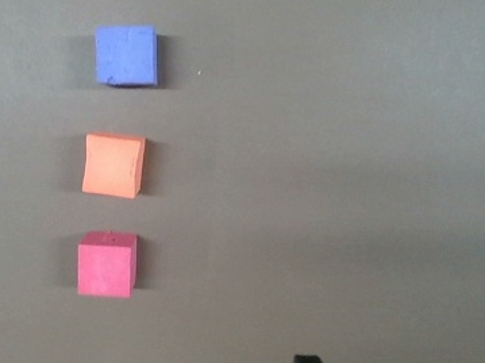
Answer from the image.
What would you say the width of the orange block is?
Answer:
About 2.4 inches
